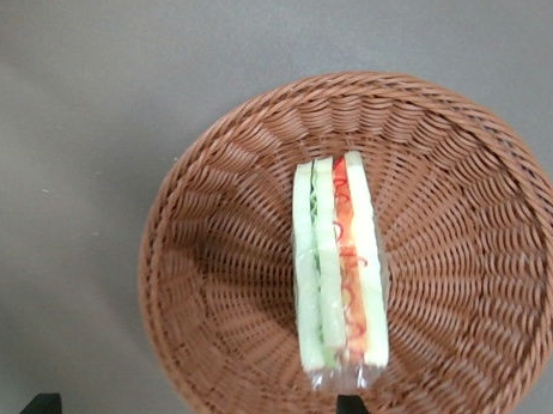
the round reddish-brown basket @ 472,225 relative to gripper: 18.7 centimetres right; 4.2 centimetres up; 18.9 centimetres forward
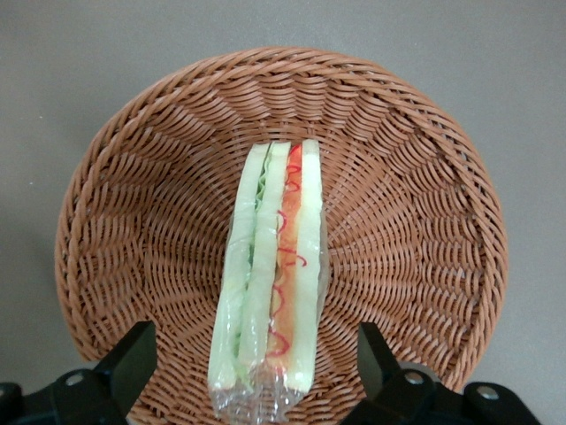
the round reddish-brown basket @ 417,243 relative to gripper: 11.4 centimetres right; 1.5 centimetres up; 10.1 centimetres forward
